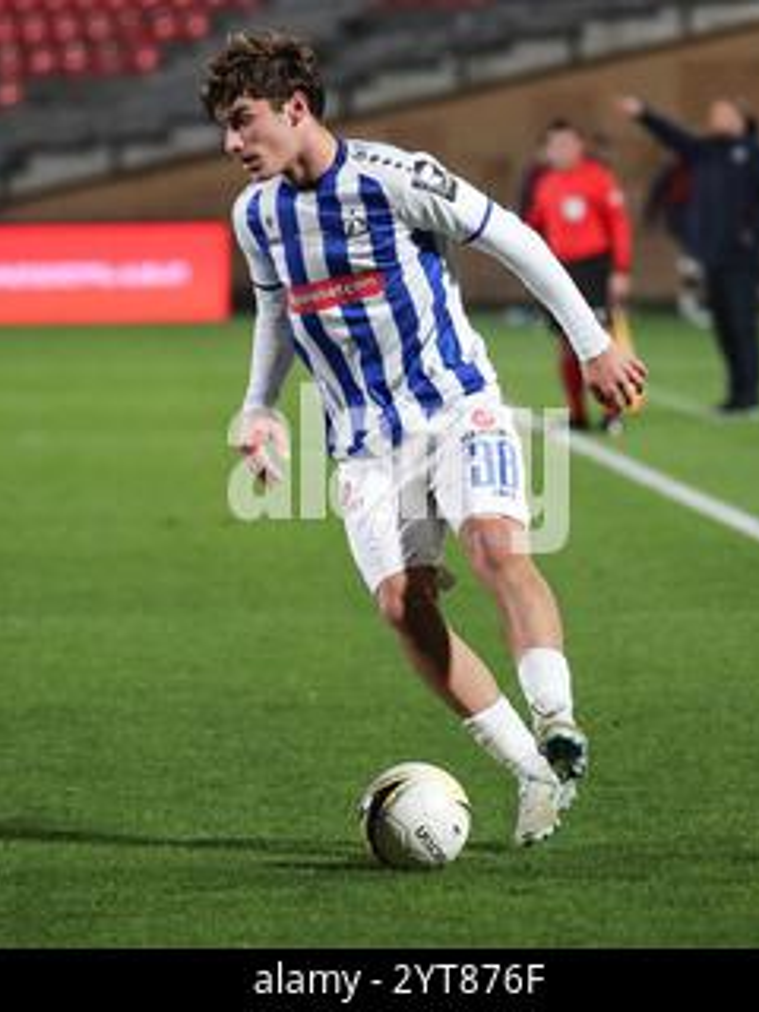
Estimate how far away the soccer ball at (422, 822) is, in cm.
842.2
